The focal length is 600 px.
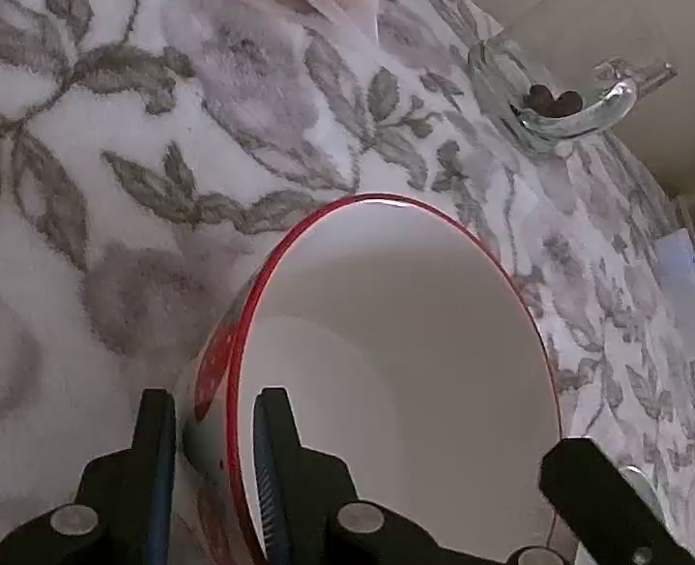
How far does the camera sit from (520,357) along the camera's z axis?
0.567ft

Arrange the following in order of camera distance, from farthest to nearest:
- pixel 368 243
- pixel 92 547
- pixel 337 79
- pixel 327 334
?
1. pixel 337 79
2. pixel 327 334
3. pixel 368 243
4. pixel 92 547

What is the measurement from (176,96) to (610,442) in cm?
30.0

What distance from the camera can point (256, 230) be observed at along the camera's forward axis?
0.19m

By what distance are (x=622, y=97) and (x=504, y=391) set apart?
0.607 ft

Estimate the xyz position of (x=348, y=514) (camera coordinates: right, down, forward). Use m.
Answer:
(0.001, 0.033, 0.082)

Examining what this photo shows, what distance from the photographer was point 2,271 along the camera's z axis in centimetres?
13.2

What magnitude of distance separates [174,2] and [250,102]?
0.05 m

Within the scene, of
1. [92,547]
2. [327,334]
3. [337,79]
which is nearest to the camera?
[92,547]

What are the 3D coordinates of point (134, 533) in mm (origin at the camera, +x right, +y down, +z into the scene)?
(-28, 35, 73)

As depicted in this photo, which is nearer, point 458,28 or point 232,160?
point 232,160

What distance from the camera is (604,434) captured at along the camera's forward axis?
31.9 cm

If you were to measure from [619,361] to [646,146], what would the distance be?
1.118 ft

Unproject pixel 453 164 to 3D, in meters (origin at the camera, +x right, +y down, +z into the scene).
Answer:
(0.054, -0.057, 0.290)

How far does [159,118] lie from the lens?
18.1 cm

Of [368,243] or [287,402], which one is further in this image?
[368,243]

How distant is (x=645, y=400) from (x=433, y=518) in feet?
0.92

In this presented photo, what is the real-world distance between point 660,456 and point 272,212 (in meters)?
0.35

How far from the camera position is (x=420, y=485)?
0.582 ft

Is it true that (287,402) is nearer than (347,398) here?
Yes

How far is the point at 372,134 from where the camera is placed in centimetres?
25.4

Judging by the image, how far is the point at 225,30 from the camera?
0.22 m

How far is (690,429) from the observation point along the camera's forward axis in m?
0.45
